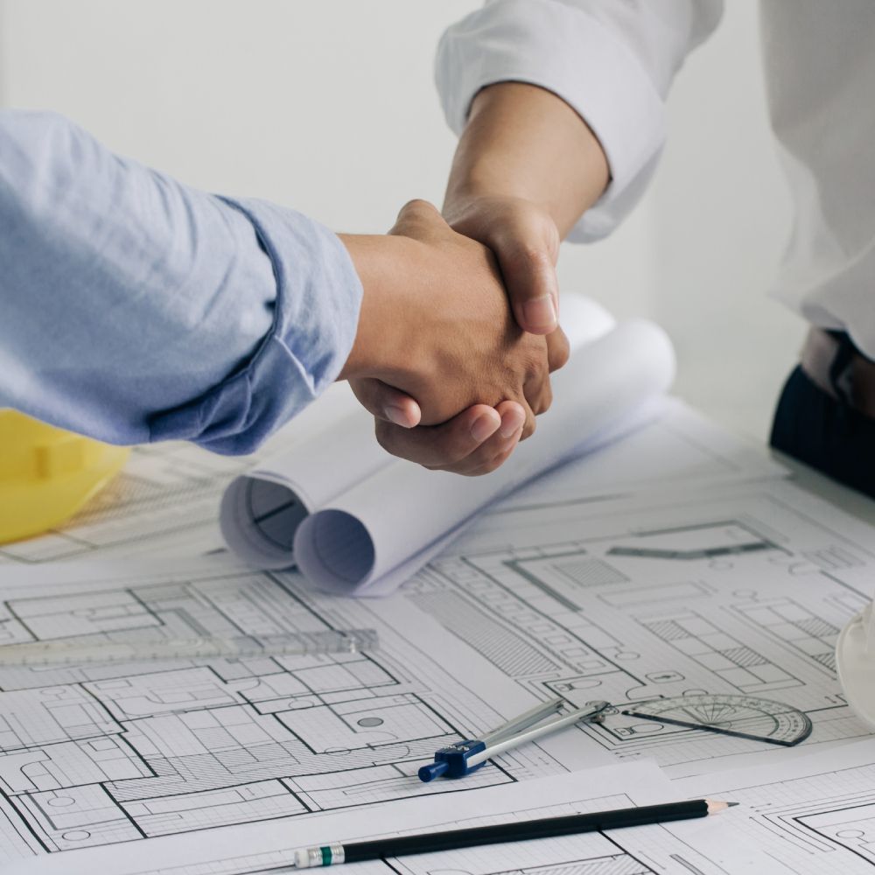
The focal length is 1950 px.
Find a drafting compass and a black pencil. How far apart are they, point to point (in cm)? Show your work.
Drafting compass: pixel (507, 738), depth ≈ 82.9 cm
Black pencil: pixel (504, 834), depth ≈ 76.6 cm
Gap across the image ≈ 2.8 cm
Depth gap = 82.9 - 76.6 = 6.3 cm
Total distance = sqrt(gap across the image^2 + depth gap^2) = sqrt(2.8^2 + 6.3^2) = 6.9 cm
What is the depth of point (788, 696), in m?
0.873
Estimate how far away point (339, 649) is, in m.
0.914
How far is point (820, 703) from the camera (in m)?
0.868
